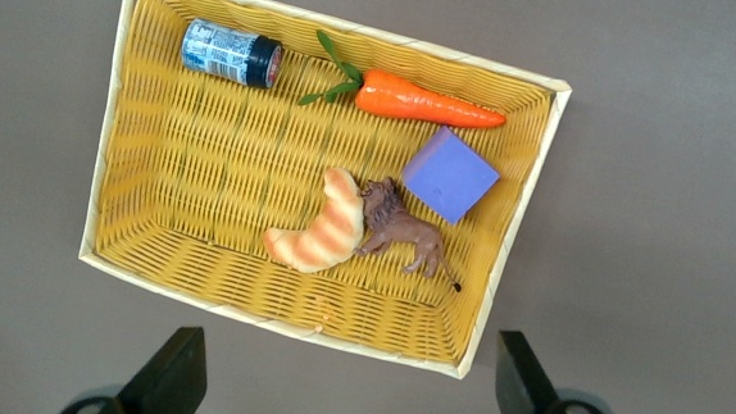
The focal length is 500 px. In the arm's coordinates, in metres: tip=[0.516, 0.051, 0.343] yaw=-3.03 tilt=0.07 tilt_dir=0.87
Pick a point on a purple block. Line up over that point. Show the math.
Purple block: at (446, 174)
Going straight down, the gripper lands at: (391, 165)
Gap right in the picture ≈ 0.051 m
Gap up in the picture ≈ 0.003 m
Picture right, in the arm's axes = (cos(yaw), sin(yaw)) = (cos(-3.03), sin(-3.03)) = (-0.994, -0.111)
Picture up, in the arm's axes = (-sin(yaw), cos(yaw)) = (0.111, -0.994)
Move = gap right × picture right + gap up × picture up = 0.051 × (-0.994, -0.111) + 0.003 × (0.111, -0.994) = (-0.050, -0.009) m
Goal = tip + move = (0.516, 0.051) + (-0.050, -0.009) = (0.466, 0.042) m
Length of the move = √((-0.050)² + (-0.009)²) = 0.051 m
Already lined up (within 0.02 m)? 0.051 ≥ 0.02, so no
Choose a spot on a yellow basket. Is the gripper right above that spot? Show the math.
Yellow basket: at (208, 162)
Going straight down, the gripper lands at: (391, 165)
Gap right in the picture ≈ -0.188 m
Gap up in the picture ≈ 0.004 m
Picture right, in the arm's axes = (cos(yaw), sin(yaw)) = (cos(-3.03), sin(-3.03)) = (-0.994, -0.111)
Picture up, in the arm's axes = (-sin(yaw), cos(yaw)) = (0.111, -0.994)
Move = gap right × picture right + gap up × picture up = -0.188 × (-0.994, -0.111) + 0.004 × (0.111, -0.994) = (0.187, 0.017) m
Goal = tip + move = (0.516, 0.051) + (0.187, 0.017) = (0.703, 0.068) m
Length of the move = √(0.187² + 0.017²) = 0.188 m
Lined up (within 0.02 m)? 0.188 ≥ 0.02, so no
